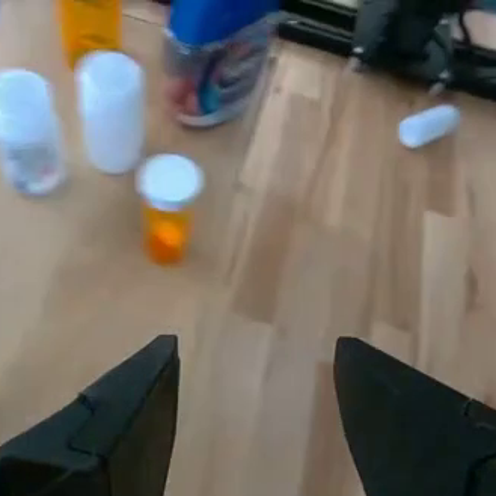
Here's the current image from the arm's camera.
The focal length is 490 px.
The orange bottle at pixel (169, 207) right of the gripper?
No
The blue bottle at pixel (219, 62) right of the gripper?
No
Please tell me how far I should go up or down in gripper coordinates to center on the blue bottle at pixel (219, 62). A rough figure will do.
Go 0.07 meters up.
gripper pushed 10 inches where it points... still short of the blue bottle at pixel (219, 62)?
No
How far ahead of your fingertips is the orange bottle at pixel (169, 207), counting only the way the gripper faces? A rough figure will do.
Around 0.12 meters forward.
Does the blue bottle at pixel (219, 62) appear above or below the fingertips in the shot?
The blue bottle at pixel (219, 62) appears above the fingertips in the shot.
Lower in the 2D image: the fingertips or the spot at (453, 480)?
In the 2D image, the spot at (453, 480) appears lower than the fingertips.
